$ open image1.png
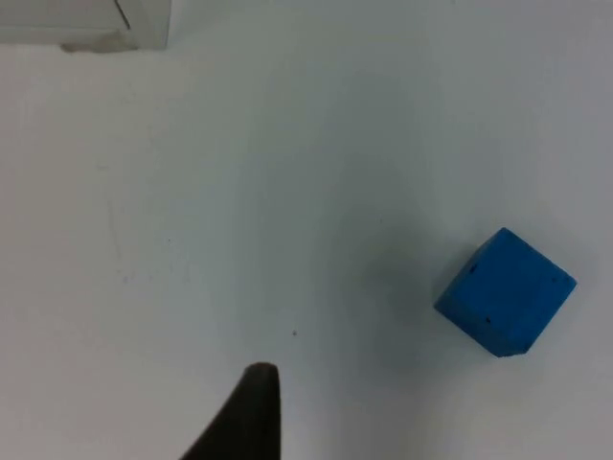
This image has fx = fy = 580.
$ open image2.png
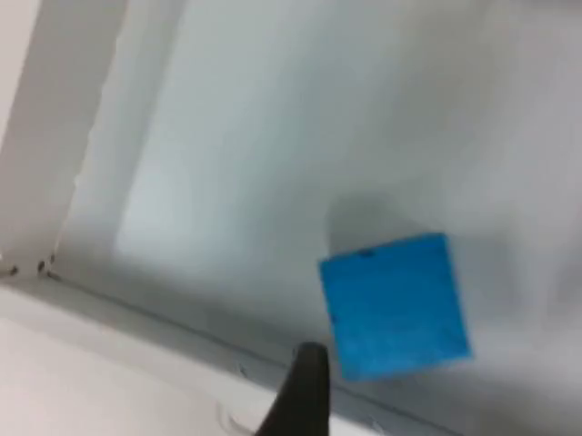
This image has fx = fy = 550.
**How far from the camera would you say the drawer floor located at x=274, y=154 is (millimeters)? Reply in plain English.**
274 mm.

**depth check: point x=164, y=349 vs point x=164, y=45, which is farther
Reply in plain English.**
I think point x=164, y=45.

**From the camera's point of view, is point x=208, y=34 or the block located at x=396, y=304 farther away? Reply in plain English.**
I'd go with point x=208, y=34.

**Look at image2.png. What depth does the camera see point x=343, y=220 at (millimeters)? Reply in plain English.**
Roughly 267 mm from the viewpoint.

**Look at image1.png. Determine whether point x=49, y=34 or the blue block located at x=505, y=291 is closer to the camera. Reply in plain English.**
Should be the blue block located at x=505, y=291.

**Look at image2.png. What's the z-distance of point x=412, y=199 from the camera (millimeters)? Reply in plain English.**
Roughly 263 mm.

